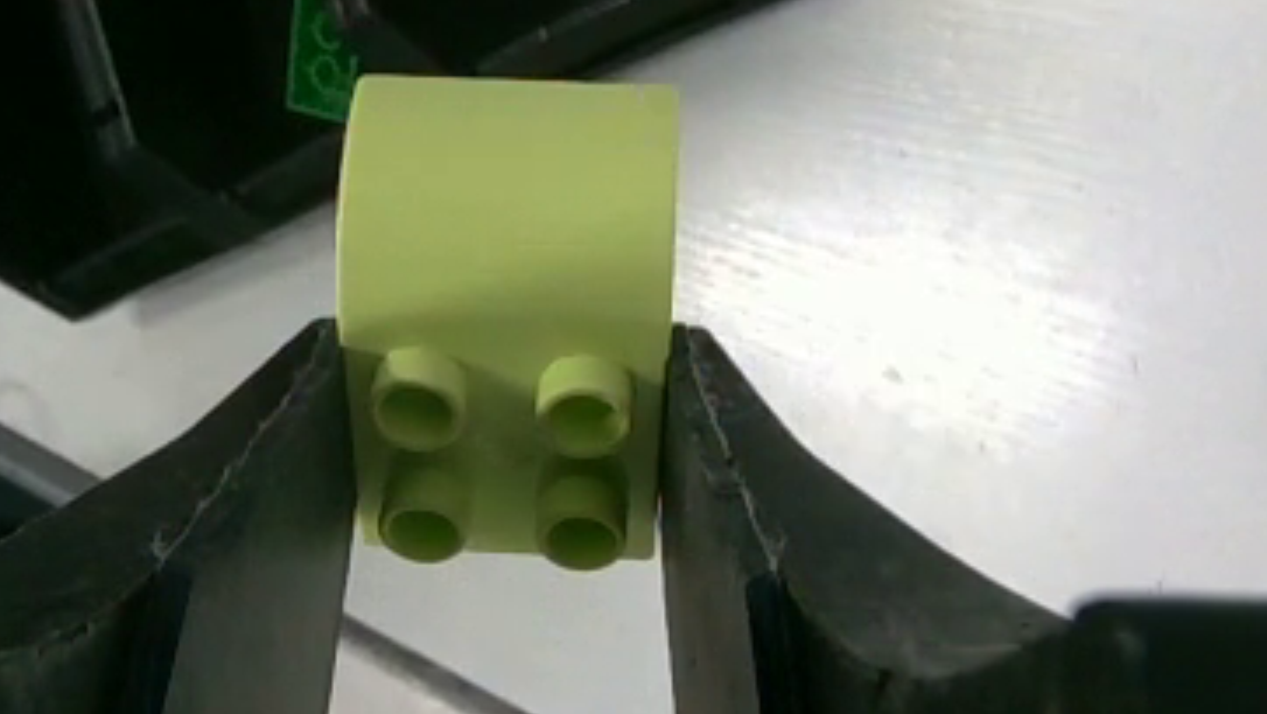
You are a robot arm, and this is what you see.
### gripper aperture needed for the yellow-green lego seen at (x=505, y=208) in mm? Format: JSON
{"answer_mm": 32}

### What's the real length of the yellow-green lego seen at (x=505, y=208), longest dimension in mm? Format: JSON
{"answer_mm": 49}

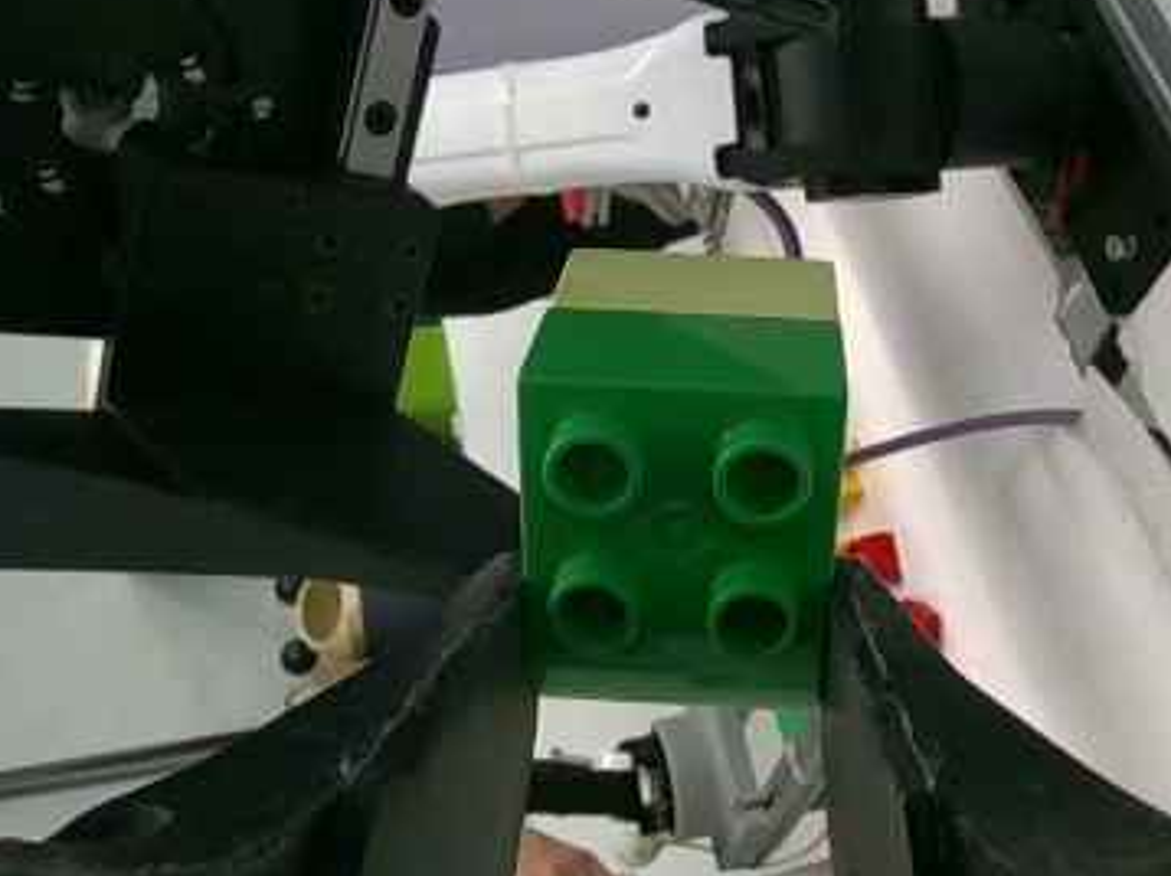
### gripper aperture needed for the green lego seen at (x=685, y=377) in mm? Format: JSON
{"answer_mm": 32}

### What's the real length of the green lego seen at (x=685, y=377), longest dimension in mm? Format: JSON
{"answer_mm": 54}

